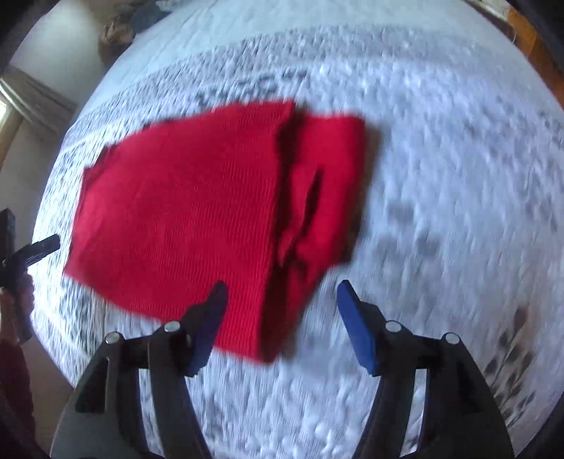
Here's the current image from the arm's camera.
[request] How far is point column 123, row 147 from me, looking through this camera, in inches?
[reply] It's roughly 11.6 in from the lens.
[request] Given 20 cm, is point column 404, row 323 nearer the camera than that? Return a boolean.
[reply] true
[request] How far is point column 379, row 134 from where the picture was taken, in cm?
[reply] Looks like 18.4 cm.
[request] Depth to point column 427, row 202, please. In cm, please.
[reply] About 15.3 cm from the camera.
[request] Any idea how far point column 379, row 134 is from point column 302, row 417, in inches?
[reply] About 10.6 in.
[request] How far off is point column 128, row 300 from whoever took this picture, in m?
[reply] Close to 0.202 m.
